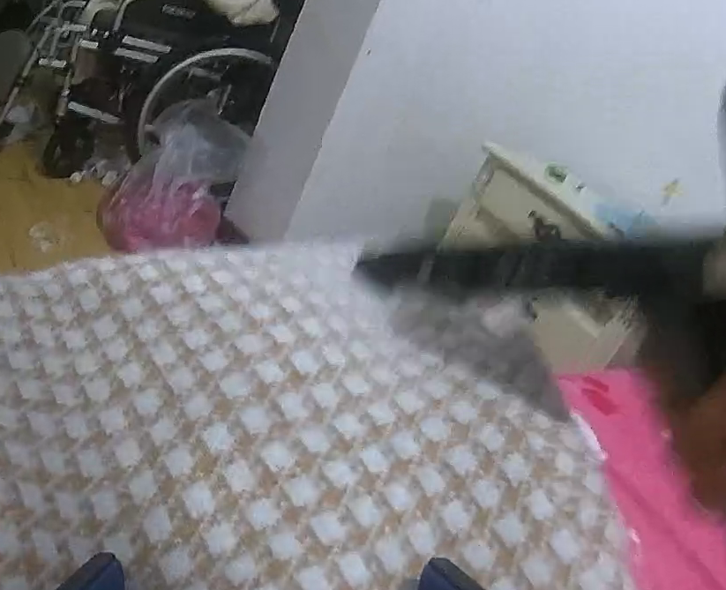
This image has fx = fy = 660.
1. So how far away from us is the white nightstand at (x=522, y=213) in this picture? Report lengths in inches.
About 63.3 in.
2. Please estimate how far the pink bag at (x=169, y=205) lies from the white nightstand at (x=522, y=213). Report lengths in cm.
93.1 cm
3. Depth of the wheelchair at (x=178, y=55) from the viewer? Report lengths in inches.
Roughly 71.5 in.
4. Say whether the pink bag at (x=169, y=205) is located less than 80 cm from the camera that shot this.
No
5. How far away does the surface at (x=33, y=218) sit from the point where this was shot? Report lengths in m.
Roughly 1.666 m from the viewpoint.
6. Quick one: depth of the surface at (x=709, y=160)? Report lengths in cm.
The depth is 175.4 cm.
